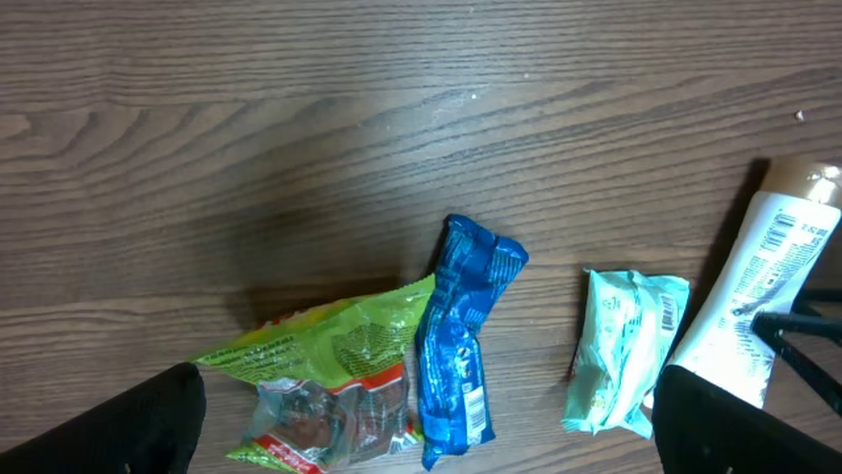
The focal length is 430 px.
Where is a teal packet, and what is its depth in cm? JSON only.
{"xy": [636, 302], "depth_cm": 29.2}
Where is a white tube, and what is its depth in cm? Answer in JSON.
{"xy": [791, 221], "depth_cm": 28.4}
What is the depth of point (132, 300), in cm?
29.1
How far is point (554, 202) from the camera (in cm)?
30.6
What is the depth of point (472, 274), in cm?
28.1
